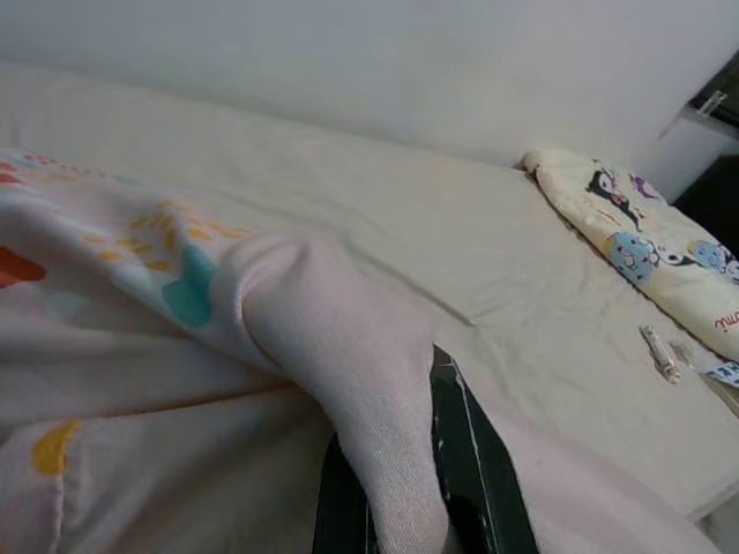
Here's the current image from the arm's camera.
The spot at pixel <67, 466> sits 3.8 inches from the camera.
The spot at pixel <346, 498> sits 2.6 inches from the camera.
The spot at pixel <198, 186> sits 29.3 inches from the camera.
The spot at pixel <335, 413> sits 2.8 inches from the camera.
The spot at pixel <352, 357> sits 2.9 inches from the camera.
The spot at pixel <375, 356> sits 2.9 inches from the camera.
